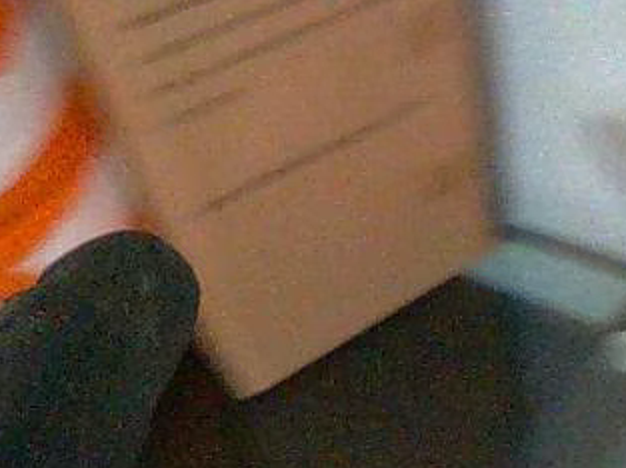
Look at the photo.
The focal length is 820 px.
Q: Would you say the spot at <129, 161> sits under 0.3 m away from the camera?
A: no
Q: Depth reading at the spot at <623, 97>?
A: 0.442 m
Q: Estimate depth: the spot at <155, 177>.
A: 0.365 m
